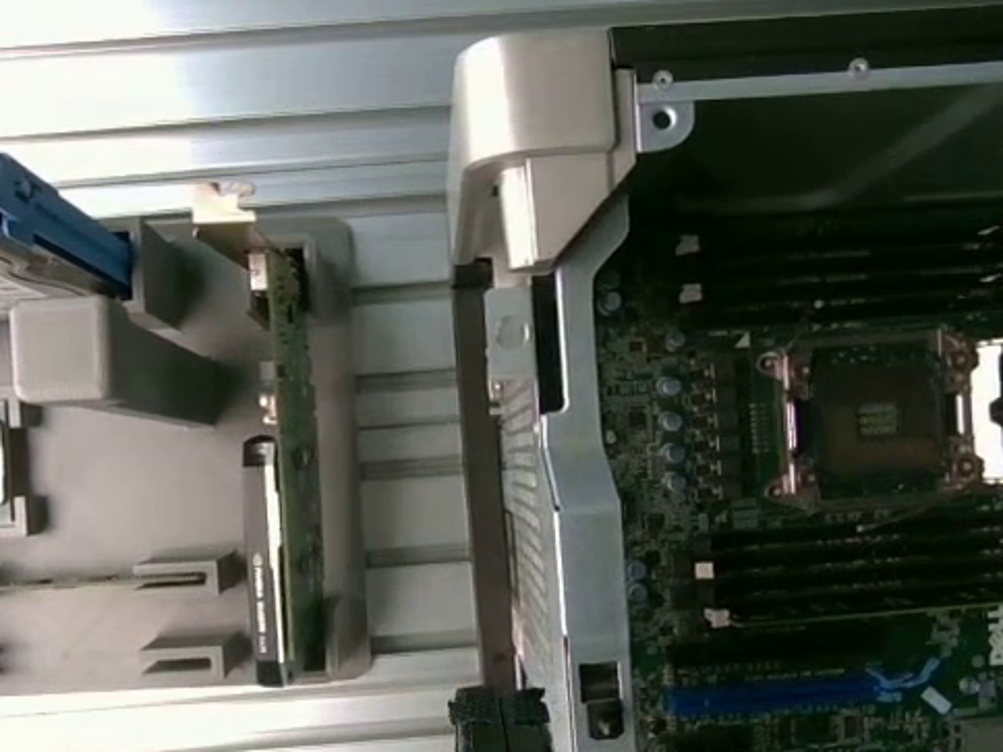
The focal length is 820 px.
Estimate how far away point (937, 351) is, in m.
0.35
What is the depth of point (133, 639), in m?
0.37
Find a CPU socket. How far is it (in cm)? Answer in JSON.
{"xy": [877, 402], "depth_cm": 35.4}
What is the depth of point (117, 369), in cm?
23.1
